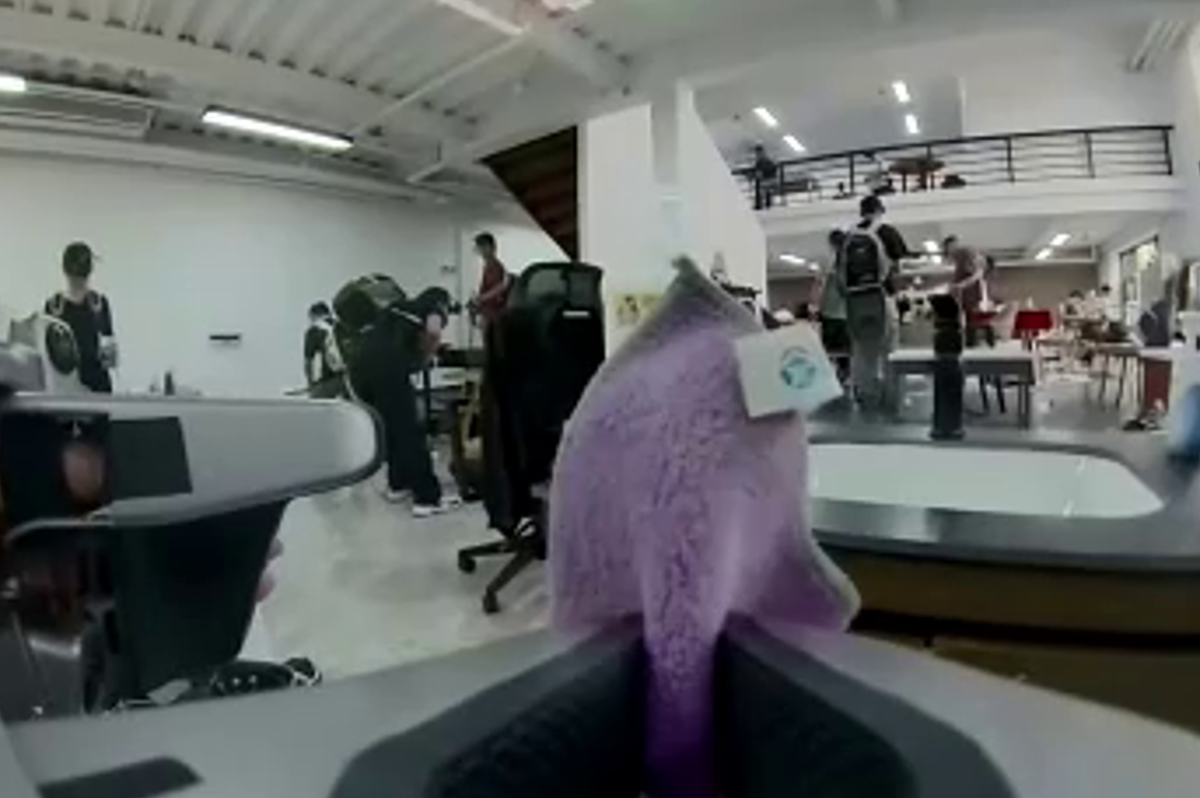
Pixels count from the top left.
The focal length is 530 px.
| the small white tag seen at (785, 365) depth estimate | 11.3 cm |
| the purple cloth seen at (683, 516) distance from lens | 10.2 cm |
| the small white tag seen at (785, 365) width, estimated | 1.9 cm |
